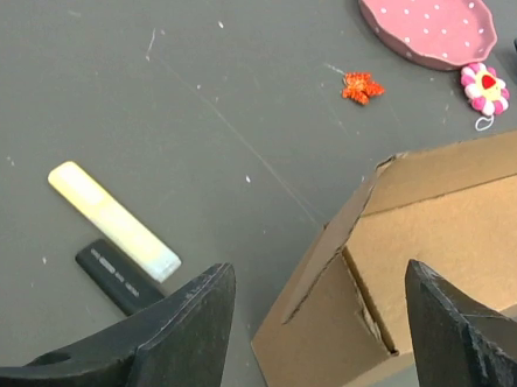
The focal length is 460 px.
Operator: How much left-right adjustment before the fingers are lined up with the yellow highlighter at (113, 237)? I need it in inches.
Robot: 5.9 in left.
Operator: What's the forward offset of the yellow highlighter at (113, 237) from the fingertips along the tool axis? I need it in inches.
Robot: 4.7 in.
